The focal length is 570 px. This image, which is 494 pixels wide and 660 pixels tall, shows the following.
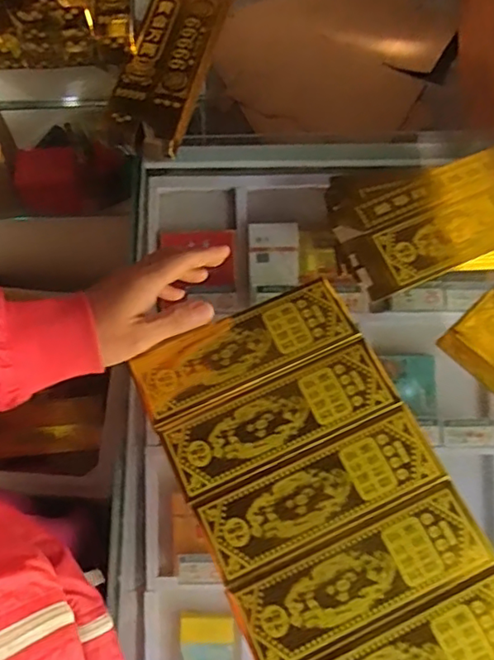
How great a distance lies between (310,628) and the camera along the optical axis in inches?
17.16

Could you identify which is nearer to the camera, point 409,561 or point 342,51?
point 409,561

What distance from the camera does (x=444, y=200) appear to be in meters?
0.568

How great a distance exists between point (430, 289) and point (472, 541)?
0.852 ft

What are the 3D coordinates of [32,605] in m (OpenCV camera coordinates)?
(-0.106, 0.134, 0.280)

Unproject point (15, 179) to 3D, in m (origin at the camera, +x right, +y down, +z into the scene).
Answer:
(-0.348, -0.227, 0.820)

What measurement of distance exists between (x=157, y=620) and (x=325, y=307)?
379 mm

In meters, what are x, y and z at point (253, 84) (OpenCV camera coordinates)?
(0.017, -0.810, 1.862)

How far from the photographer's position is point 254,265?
24.34 inches

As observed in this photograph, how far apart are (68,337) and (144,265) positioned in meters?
0.076

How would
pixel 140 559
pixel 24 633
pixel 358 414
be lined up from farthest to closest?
pixel 140 559, pixel 358 414, pixel 24 633

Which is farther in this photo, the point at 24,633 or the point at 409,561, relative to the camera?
the point at 409,561

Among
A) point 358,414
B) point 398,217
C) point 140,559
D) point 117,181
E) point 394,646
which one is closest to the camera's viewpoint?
point 394,646

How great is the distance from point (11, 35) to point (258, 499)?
55.5 centimetres

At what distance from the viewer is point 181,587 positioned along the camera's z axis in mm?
614

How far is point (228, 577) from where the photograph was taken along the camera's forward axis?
0.443m

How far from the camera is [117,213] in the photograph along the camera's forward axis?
2.887 ft

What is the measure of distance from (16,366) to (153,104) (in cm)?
35.7

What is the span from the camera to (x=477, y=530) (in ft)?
1.551

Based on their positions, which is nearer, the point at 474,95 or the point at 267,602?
the point at 267,602

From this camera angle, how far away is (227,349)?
1.653 feet

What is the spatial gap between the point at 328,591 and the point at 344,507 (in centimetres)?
6.2

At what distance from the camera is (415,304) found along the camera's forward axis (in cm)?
62.9
